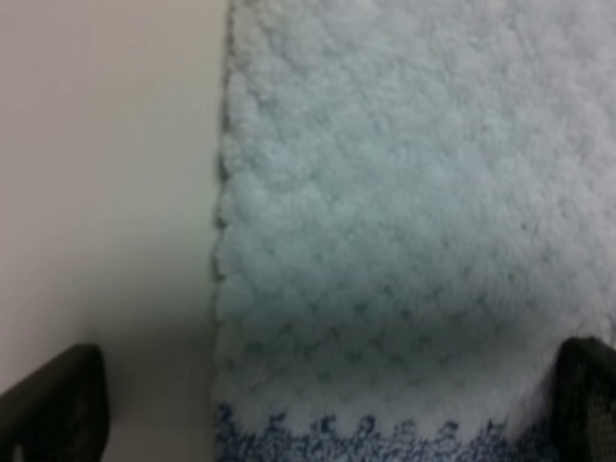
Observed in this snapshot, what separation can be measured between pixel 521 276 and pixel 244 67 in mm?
62

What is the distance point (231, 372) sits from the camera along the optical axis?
11.3cm

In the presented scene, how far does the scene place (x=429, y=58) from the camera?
3.80 inches

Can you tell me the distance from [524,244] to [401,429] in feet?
0.144

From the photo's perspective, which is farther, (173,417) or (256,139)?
(173,417)

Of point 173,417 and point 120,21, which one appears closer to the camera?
point 120,21

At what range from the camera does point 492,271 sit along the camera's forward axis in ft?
0.351

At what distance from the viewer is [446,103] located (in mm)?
99

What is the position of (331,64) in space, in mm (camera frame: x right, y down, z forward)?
(3, -28, 97)

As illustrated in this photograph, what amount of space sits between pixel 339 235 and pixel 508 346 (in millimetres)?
39

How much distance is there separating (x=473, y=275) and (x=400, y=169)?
24mm

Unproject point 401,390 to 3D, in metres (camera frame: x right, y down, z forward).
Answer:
(0.018, 0.031, 0.114)

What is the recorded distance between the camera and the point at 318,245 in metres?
0.106

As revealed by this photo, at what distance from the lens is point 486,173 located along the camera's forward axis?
0.335 ft

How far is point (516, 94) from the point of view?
0.323 feet

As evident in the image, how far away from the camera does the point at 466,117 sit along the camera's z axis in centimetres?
9.9

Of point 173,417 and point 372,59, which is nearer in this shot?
point 372,59

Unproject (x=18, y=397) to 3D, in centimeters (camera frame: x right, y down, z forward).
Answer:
(-4.3, 2.4, 8.7)

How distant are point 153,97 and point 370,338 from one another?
0.192 feet

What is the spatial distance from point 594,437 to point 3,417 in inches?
3.59

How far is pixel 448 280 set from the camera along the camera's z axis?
10.8 cm
